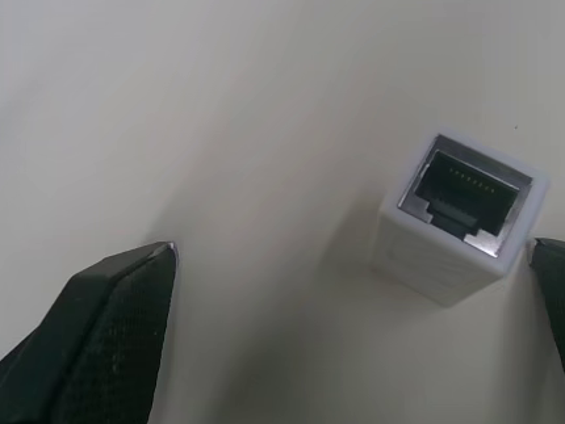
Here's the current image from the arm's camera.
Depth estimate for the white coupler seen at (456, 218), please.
~8.3 cm

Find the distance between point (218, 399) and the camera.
~9.8 cm

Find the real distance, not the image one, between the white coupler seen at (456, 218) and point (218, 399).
~5.5 cm

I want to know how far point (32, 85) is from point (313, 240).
~7.8 cm

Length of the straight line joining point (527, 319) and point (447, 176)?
~3.7 cm

